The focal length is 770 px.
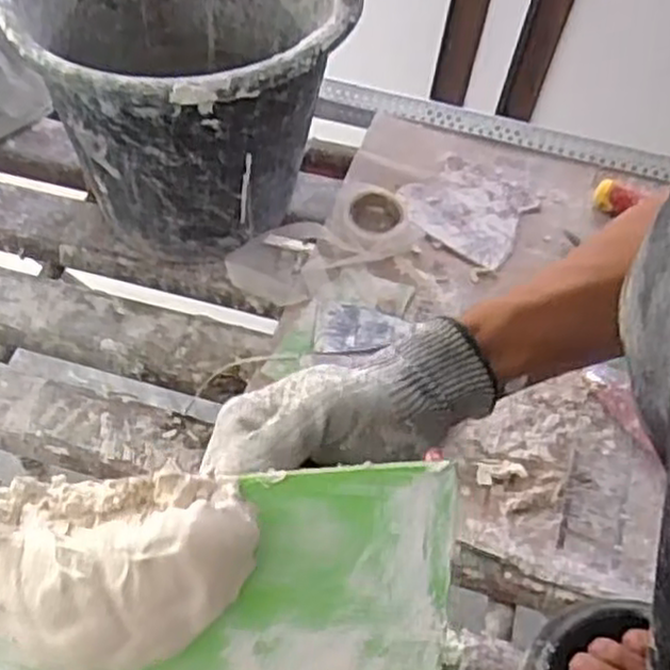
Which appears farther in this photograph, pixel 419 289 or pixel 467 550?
pixel 419 289

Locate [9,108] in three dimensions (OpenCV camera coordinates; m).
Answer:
(-0.345, -0.240, 0.790)

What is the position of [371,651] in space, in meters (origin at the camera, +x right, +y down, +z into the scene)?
(0.011, 0.098, 0.237)

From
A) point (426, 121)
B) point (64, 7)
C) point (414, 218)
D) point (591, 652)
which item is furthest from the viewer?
point (426, 121)

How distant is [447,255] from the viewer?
0.765m

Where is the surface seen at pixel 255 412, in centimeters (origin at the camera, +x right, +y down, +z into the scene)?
(-4.0, 3.8, 37.5)

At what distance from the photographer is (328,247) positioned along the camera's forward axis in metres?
0.759

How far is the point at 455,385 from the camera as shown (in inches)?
16.36

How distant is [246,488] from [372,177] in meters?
0.601

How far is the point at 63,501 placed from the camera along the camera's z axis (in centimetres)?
23.5

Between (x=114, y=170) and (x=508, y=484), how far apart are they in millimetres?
407

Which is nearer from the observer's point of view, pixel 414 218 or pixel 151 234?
pixel 151 234

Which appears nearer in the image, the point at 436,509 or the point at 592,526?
the point at 436,509

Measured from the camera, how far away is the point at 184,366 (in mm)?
674

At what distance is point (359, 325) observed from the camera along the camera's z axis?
0.691 m

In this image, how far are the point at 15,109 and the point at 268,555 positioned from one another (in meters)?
0.717

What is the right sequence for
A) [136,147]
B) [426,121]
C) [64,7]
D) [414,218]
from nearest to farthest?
[136,147], [64,7], [414,218], [426,121]

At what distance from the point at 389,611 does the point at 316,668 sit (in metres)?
0.029

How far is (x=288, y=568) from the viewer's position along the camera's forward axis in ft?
0.782

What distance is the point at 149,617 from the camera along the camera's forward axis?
0.216 meters

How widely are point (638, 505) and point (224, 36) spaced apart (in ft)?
1.828

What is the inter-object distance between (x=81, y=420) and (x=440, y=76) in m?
2.453

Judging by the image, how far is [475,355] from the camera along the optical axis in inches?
16.38
